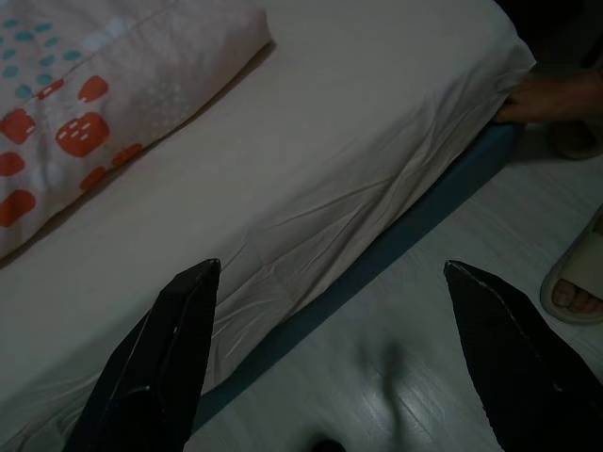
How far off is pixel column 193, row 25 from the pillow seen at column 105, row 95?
Around 125 mm
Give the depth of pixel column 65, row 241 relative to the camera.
Around 403 mm
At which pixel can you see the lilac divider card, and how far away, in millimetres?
Lilac divider card not visible
